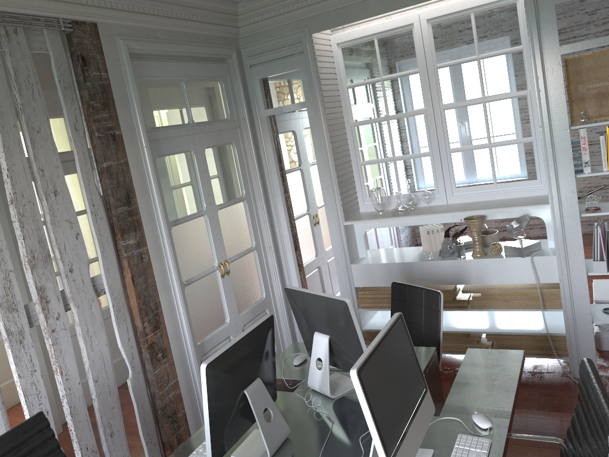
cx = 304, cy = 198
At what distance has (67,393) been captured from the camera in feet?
8.74

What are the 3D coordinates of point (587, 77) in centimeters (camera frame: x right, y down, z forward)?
(178, -77, 331)

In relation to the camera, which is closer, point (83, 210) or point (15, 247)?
point (15, 247)

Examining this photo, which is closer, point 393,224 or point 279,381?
point 279,381

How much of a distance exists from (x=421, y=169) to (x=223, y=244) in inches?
64.5

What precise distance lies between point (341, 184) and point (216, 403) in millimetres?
2450

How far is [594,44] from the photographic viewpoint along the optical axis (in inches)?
124

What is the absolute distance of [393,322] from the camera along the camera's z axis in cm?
195

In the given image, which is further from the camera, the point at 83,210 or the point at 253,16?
the point at 83,210

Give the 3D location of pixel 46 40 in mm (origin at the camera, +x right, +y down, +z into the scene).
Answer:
(-1361, -836, 2774)

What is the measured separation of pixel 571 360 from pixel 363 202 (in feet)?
6.18

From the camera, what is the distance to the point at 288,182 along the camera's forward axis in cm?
484

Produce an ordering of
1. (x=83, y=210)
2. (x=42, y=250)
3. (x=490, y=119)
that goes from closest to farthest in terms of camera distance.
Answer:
1. (x=42, y=250)
2. (x=490, y=119)
3. (x=83, y=210)

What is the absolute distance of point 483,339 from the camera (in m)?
3.91

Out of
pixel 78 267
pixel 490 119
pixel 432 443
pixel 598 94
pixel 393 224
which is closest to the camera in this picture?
pixel 432 443

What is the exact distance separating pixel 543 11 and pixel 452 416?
246 cm

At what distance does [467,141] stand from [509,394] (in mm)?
2167

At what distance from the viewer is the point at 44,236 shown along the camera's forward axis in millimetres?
2639

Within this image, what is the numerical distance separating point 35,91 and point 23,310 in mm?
1090

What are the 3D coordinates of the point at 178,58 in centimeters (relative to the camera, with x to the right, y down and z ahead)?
(-89, -99, 369)

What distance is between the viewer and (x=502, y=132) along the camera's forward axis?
12.5 ft

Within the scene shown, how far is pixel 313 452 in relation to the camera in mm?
2061

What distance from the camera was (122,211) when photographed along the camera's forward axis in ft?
9.95
